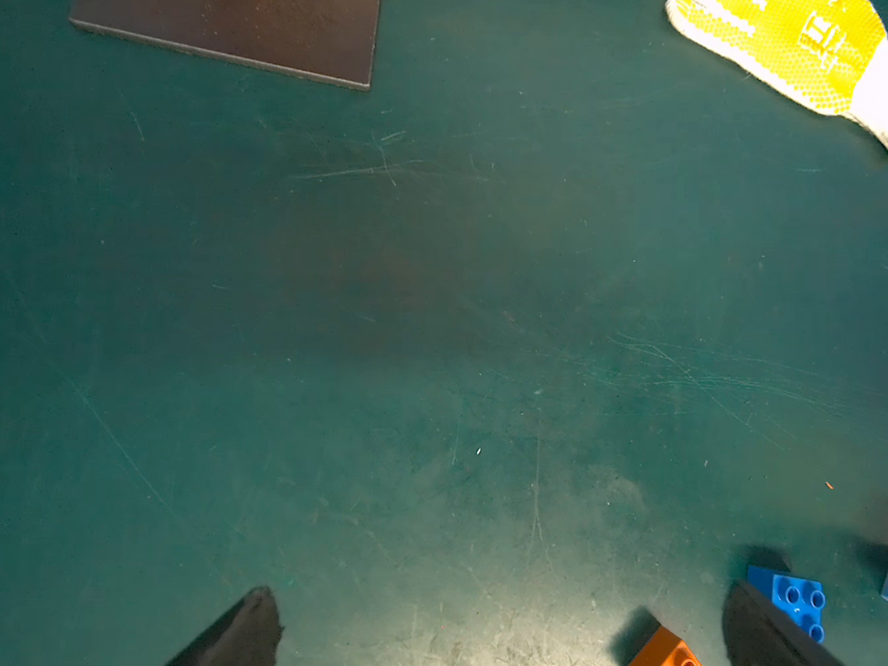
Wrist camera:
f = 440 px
1. Forward distance along the approach axis, fingertips to the metal base plate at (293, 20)? Tell me briefly.
Roughly 9.2 inches.
2. How far to the side of the end effector does the metal base plate lie? Tell me briefly.
4.6 inches to the left or so.
3. In the robot's wrist image, does the tool tip move up or down to aim at the metal base plate? Tell me briefly.
Camera frame says up.
